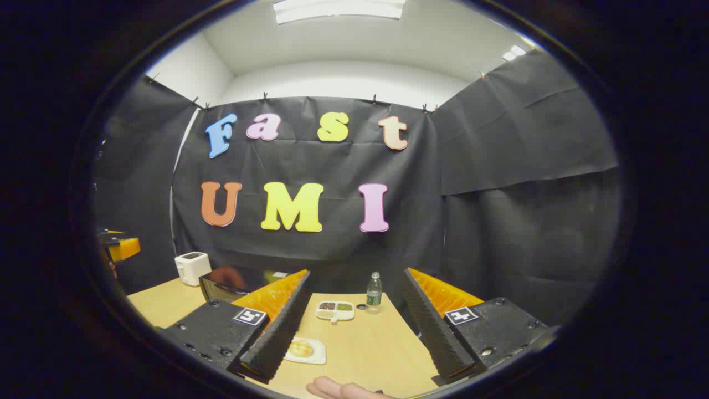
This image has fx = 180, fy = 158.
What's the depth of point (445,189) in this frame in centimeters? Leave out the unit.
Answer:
100.2
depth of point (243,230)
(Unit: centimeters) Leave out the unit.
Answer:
87.6
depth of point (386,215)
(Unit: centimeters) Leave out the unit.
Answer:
100.5
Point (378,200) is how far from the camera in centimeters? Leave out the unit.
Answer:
100.6
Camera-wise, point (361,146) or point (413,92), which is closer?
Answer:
point (361,146)
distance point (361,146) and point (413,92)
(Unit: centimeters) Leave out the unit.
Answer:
90.1
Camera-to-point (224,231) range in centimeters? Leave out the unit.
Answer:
85.1
